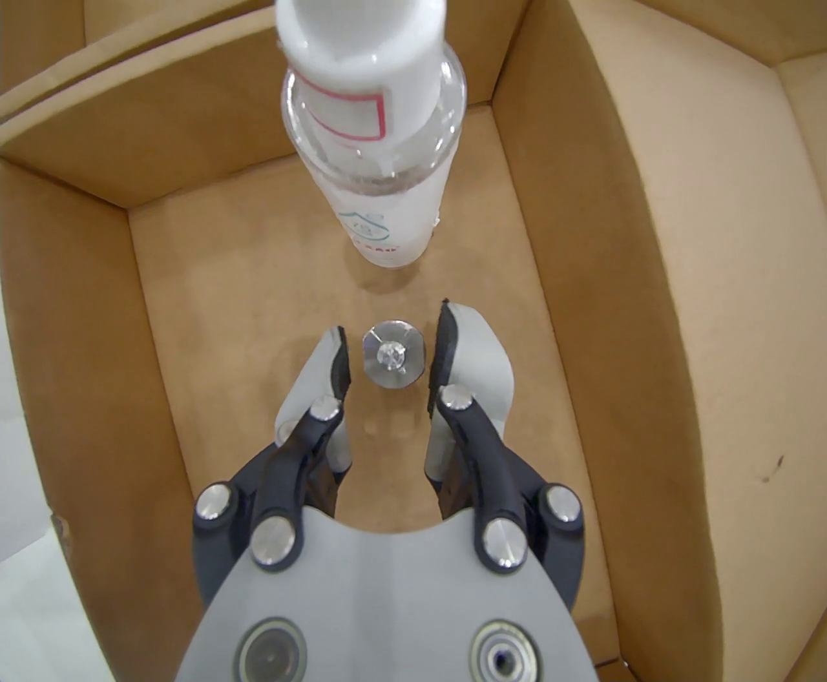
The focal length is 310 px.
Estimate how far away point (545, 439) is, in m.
0.158
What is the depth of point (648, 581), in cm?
12.6
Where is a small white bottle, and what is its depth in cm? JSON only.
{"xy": [375, 95], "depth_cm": 4.8}
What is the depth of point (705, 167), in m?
0.105
